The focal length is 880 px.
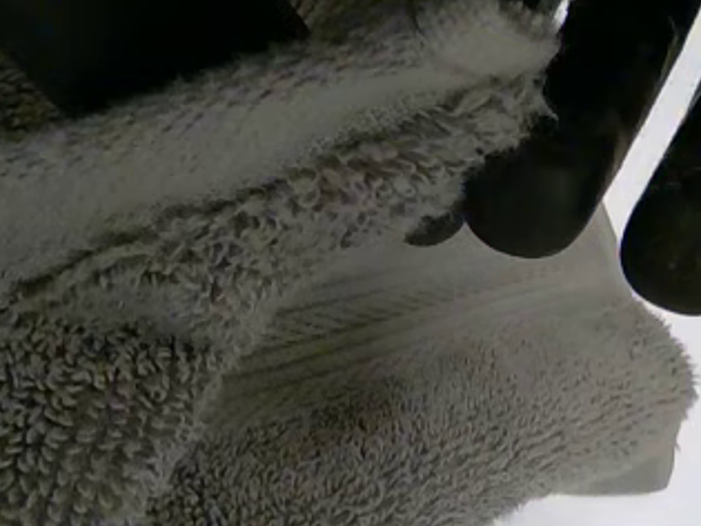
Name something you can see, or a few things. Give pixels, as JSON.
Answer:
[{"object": "towel", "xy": [152, 453]}]

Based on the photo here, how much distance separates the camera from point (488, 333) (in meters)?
0.208

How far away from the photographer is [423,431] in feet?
0.566

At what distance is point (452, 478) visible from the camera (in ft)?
0.545

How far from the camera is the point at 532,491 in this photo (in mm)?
179

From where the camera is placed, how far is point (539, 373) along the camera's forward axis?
20.1cm

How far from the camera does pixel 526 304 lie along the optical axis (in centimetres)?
22.4

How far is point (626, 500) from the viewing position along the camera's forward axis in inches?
10.09

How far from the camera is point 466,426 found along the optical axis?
177mm
